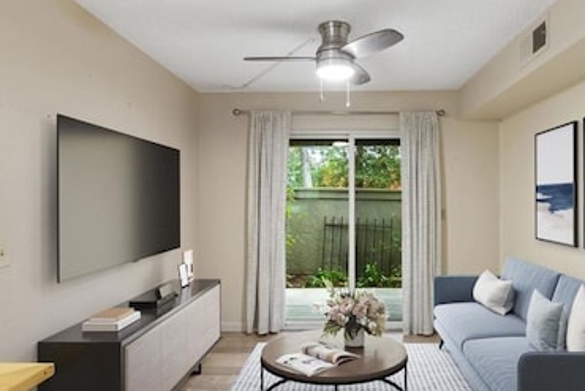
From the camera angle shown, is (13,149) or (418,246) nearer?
(13,149)

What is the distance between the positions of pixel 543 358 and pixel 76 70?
9.62 ft

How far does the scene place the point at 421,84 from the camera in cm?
441

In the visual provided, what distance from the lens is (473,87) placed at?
161 inches

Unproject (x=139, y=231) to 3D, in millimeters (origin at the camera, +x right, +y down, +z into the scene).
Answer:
(-1052, 262, 3368)

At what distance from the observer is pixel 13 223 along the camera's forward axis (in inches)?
91.7

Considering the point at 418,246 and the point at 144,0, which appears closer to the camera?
the point at 144,0

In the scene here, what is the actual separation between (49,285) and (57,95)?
40.3 inches

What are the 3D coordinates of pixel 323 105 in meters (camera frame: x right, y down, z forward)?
(0.35, -0.94, 4.79)

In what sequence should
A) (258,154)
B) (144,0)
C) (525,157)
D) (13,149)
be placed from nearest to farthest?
(13,149) < (144,0) < (525,157) < (258,154)

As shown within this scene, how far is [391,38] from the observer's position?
2.58 m

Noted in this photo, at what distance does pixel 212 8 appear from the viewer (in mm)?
2834

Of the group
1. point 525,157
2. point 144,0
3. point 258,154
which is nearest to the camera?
point 144,0

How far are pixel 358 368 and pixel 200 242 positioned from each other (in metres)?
2.74

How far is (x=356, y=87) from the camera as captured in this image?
4.69 m

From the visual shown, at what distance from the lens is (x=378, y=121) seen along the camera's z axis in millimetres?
4732

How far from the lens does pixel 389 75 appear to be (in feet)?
13.4

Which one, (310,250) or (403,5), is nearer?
(403,5)

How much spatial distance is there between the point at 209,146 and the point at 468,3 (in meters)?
3.07

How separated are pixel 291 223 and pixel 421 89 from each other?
76.7 inches

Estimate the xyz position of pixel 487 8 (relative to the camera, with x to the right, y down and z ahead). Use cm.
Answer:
(118, -112, 265)

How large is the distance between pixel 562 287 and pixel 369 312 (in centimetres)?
134

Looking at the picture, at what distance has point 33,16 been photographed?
249 centimetres
